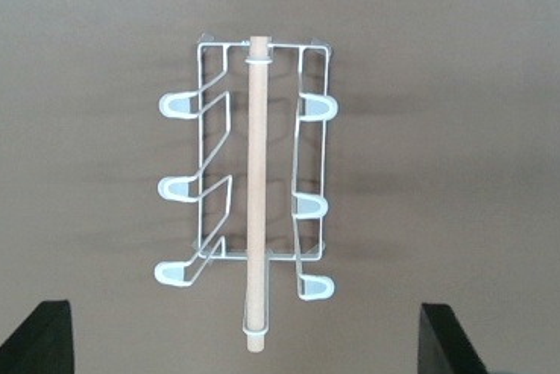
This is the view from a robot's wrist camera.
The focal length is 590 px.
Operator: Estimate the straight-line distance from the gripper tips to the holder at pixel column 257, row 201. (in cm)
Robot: Approximately 28.1 centimeters.
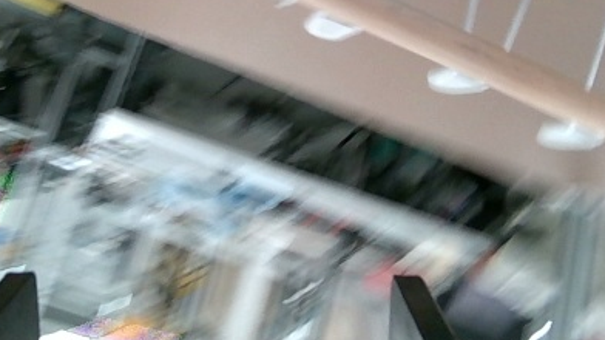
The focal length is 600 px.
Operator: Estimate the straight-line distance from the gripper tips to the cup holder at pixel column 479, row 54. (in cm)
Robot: Approximately 11.9 centimeters.
